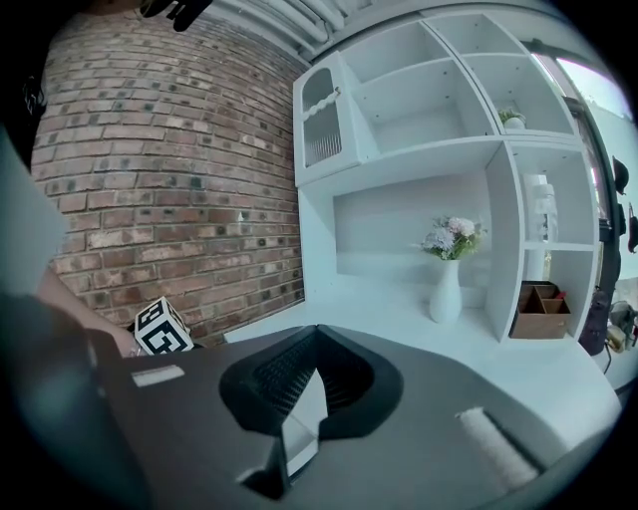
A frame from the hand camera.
The distance from the camera to the spot at x=384, y=292 is 637mm.
From where the picture was taken, the spot at x=318, y=204 is about 697mm away.
The spot at x=297, y=207 sits 787mm from the camera.
The depth gap between the spot at x=192, y=265 and the farther spot at x=431, y=187 is 110mm.
The distance from the camera to the spot at x=219, y=280 comes out to 499mm.
The depth at the spot at x=355, y=306 is 576mm.
